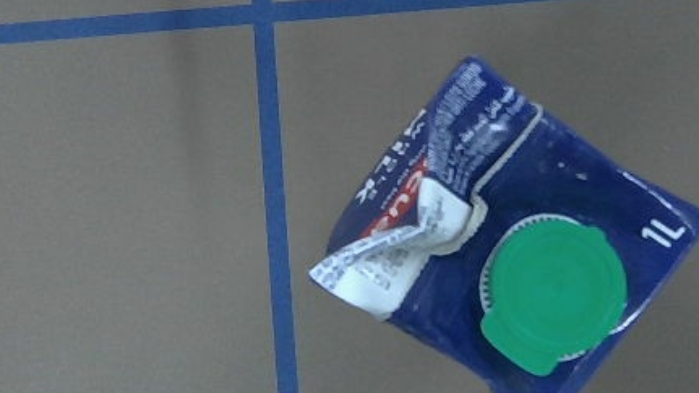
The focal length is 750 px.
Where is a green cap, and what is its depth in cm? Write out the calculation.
Pixel: (558, 289)
Opposite edges: (482, 332), (613, 250)
Apparent size = sqrt((613 - 482)^2 + (332 - 250)^2) = 155 px
Real size ≈ 3.5 cm
Distance from the camera = focal length * real size / apparent size = 750 * 3.5 / 155 = 16.9 cm
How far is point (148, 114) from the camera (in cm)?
37.5
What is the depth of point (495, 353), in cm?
17.5
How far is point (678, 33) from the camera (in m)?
0.37
